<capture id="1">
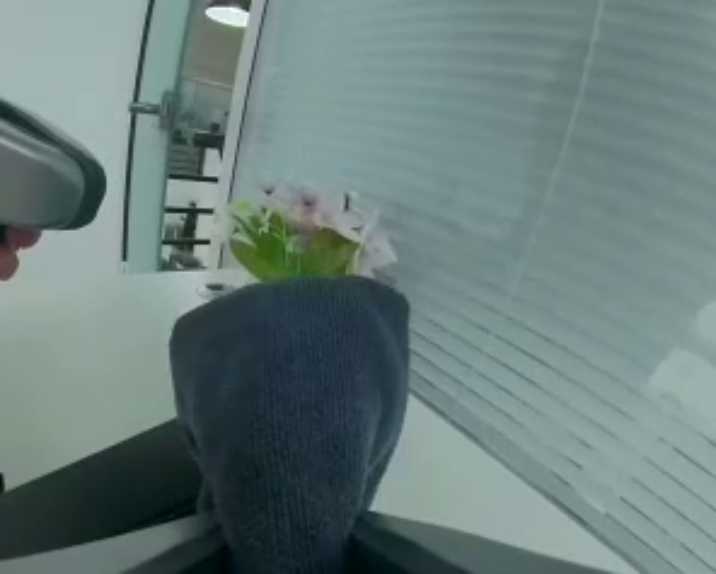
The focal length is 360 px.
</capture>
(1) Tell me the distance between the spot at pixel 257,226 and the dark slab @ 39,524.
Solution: 0.332 metres.
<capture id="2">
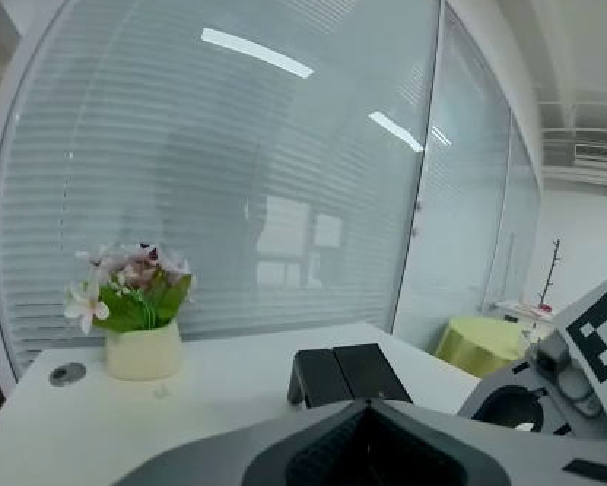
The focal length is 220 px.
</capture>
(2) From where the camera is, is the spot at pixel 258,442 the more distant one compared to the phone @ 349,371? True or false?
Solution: False.
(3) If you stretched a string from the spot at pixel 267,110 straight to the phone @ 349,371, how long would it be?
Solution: 0.529 metres.
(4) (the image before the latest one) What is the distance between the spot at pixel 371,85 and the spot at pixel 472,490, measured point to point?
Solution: 0.471 metres.
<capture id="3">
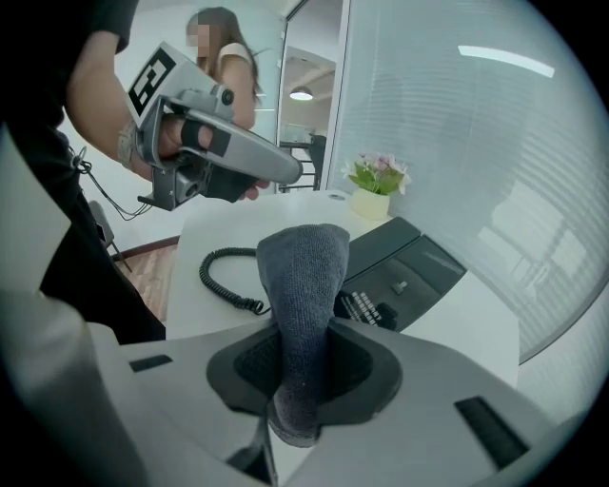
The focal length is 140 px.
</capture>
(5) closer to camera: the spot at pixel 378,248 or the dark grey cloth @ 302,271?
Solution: The dark grey cloth @ 302,271.
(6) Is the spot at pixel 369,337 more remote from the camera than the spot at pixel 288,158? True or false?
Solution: False.
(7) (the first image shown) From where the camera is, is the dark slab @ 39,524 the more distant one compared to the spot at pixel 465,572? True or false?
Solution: True.
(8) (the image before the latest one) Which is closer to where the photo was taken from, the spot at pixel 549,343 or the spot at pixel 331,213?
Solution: The spot at pixel 549,343.
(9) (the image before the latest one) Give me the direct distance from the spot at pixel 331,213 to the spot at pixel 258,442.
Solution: 0.547 metres.
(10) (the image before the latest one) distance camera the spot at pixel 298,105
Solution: 0.510 metres.
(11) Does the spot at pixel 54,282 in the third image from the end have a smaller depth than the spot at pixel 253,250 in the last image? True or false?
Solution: False.
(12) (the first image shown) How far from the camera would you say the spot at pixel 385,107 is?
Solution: 0.440 metres.
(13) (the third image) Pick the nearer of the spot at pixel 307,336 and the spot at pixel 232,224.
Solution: The spot at pixel 307,336.
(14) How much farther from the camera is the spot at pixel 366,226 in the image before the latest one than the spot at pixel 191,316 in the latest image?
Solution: 0.493 metres.
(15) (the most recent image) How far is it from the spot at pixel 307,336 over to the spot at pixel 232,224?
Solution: 0.307 metres.
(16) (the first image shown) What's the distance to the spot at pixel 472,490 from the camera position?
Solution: 0.299 metres.
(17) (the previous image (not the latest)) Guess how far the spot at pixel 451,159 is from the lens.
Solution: 0.779 metres.
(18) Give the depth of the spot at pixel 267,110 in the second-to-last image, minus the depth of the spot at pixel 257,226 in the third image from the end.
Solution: 0.098 metres.
